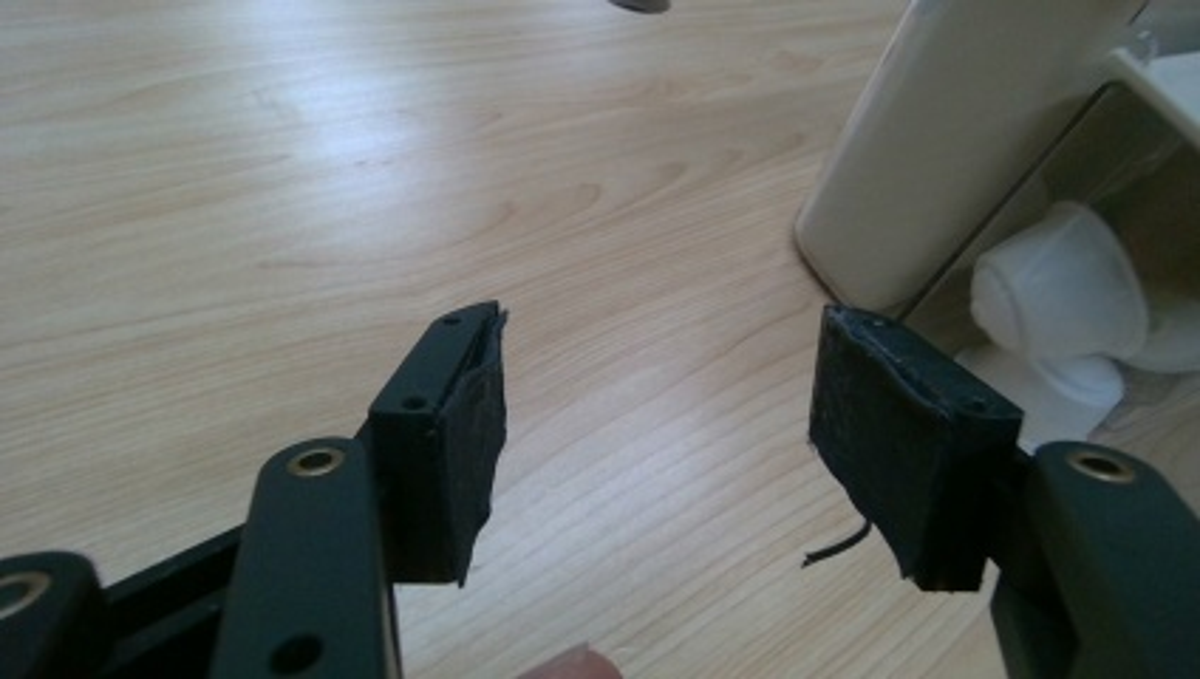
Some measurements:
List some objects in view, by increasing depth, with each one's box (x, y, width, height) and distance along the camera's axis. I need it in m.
white plastic cup: [971, 204, 178, 155]; 0.185 m
white plastic cup: [957, 345, 167, 108]; 0.207 m

